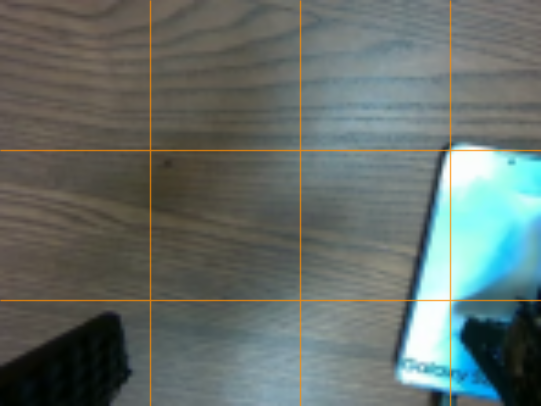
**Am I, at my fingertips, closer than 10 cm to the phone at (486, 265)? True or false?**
false

